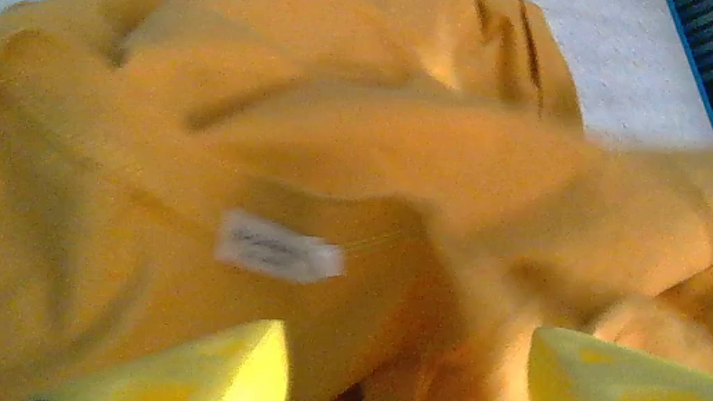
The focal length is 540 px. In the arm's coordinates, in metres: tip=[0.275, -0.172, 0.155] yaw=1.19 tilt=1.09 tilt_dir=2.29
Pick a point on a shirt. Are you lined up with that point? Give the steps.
Shirt: pixel (372, 129)
Spot straight below the gripper: (146, 378)
Offset right in the picture ≈ 0.048 m
Offset up in the picture ≈ 0.092 m
Picture right, in the arm's axes = (cos(yaw), sin(yaw)) = (cos(1.19), sin(1.19)) = (0.372, 0.928)
Picture up, in the arm's axes = (-sin(yaw), cos(yaw)) = (-0.928, 0.372)
Move = offset right * picture right + offset up * picture up = 0.048 * (0.372, 0.928) + 0.092 * (-0.928, 0.372) = (-0.068, 0.079) m
New position = tip + move = (0.275, -0.172) + (-0.068, 0.079) = (0.207, -0.093) m
Distance to move = sqrt((-0.068)^2 + 0.079^2) = 0.104 m
Lined up (within 0.02 m)? 0.104 >= 0.02, so no
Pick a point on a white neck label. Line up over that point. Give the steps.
White neck label: pixel (279, 245)
Spot straight below the gripper: (146, 378)
Offset right in the picture ≈ 0.027 m
Offset up in the picture ≈ 0.046 m
Picture right, in the arm's axes = (cos(yaw), sin(yaw)) = (cos(1.19), sin(1.19)) = (0.372, 0.928)
Picture up, in the arm's axes = (-sin(yaw), cos(yaw)) = (-0.928, 0.372)
Move = offset right * picture right + offset up * picture up = 0.027 * (0.372, 0.928) + 0.046 * (-0.928, 0.372) = (-0.033, 0.042) m
New position = tip + move = (0.275, -0.172) + (-0.033, 0.042) = (0.242, -0.130) m
Distance to move = sqrt((-0.033)^2 + 0.042^2) = 0.053 m
Lined up to begin with (within 0.02 m)? 0.053 >= 0.02, so no
